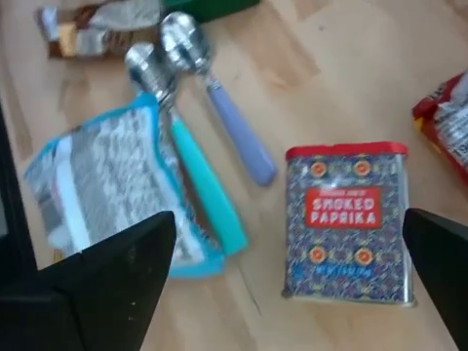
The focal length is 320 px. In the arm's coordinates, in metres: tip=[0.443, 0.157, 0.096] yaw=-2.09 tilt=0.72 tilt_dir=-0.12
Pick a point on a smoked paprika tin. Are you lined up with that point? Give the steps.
Smoked paprika tin: at (348, 257)
Going straight down, the gripper lands at: (325, 240)
Error right in the image ≈ 0.011 m
Error up in the image ≈ -0.009 m
Image right, in the arm's axes = (cos(yaw), sin(yaw)) = (cos(-2.09), sin(-2.09)) = (-0.496, -0.868)
Image up, in the arm's axes = (-sin(yaw), cos(yaw)) = (0.868, -0.496)
Move = error right * image right + error up * image up = 0.011 * (-0.496, -0.868) + (-0.009) * (0.868, -0.496) = (-0.013, -0.005) m
Goal = tip + move = (0.443, 0.157) + (-0.013, -0.005) = (0.430, 0.152) m
Distance to move = sqrt((-0.013)^2 + (-0.005)^2) = 0.014 m
Lined up (within 0.02 m)? 0.014 < 0.02, so yes
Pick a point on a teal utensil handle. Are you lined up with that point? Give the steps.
Teal utensil handle: at (215, 201)
Going straight down, the gripper lands at: (325, 240)
Error right in the image ≈ -0.077 m
Error up in the image ≈ 0.031 m
Image right, in the arm's axes = (cos(yaw), sin(yaw)) = (cos(-2.09), sin(-2.09)) = (-0.496, -0.868)
Image up, in the arm's axes = (-sin(yaw), cos(yaw)) = (0.868, -0.496)
Move = error right * image right + error up * image up = -0.077 * (-0.496, -0.868) + 0.031 * (0.868, -0.496) = (0.065, 0.051) m
Goal = tip + move = (0.443, 0.157) + (0.065, 0.051) = (0.508, 0.208) m
Distance to move = sqrt(0.065^2 + 0.051^2) = 0.083 m
Lined up (within 0.02 m)? 0.083 >= 0.02, so no
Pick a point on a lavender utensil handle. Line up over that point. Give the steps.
Lavender utensil handle: at (256, 160)
Going straight down, the gripper lands at: (325, 240)
Error right in the image ≈ -0.051 m
Error up in the image ≈ 0.059 m
Image right, in the arm's axes = (cos(yaw), sin(yaw)) = (cos(-2.09), sin(-2.09)) = (-0.496, -0.868)
Image up, in the arm's axes = (-sin(yaw), cos(yaw)) = (0.868, -0.496)
Move = error right * image right + error up * image up = -0.051 * (-0.496, -0.868) + 0.059 * (0.868, -0.496) = (0.077, 0.015) m
Goal = tip + move = (0.443, 0.157) + (0.077, 0.015) = (0.520, 0.172) m
Distance to move = sqrt(0.077^2 + 0.015^2) = 0.078 m
Lined up to begin with (within 0.02 m)? 0.078 >= 0.02, so no
